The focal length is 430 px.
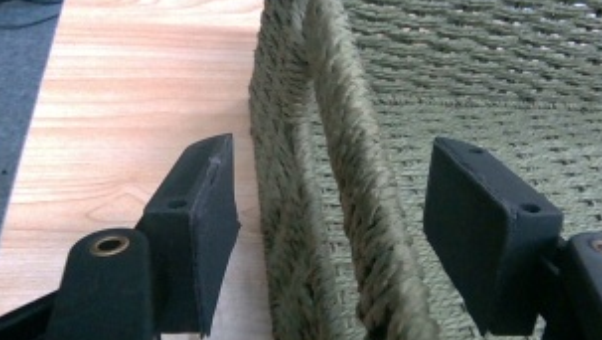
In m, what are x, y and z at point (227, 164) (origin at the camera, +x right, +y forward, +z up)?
(-0.017, 0.098, 0.001)

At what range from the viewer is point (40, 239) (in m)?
0.18

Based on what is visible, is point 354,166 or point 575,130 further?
point 575,130

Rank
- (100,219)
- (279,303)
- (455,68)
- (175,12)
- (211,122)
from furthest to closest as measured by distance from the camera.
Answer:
(175,12), (455,68), (211,122), (100,219), (279,303)

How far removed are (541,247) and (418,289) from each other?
25 millimetres

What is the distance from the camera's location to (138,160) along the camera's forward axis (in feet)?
0.70

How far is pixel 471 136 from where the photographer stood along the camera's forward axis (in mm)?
260

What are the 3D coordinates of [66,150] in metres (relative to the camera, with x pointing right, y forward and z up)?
(-0.115, 0.209, 0.010)

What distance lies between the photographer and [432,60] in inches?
10.02

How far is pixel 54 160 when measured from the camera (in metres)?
0.20

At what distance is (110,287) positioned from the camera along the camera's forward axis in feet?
0.20

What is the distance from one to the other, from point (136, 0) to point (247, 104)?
4.75 inches

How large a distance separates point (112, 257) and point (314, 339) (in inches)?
2.32

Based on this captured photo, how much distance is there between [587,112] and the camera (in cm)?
29.6

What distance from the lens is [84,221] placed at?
188mm

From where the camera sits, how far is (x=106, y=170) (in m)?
0.21

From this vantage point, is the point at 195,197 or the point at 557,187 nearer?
the point at 195,197

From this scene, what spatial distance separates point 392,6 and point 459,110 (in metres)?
0.08

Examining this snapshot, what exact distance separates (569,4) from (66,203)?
286 millimetres

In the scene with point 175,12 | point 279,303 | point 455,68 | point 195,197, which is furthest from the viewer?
point 175,12

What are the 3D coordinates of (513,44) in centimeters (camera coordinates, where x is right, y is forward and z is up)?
(12.7, 25.7, 7.5)

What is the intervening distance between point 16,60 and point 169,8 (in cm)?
95.4
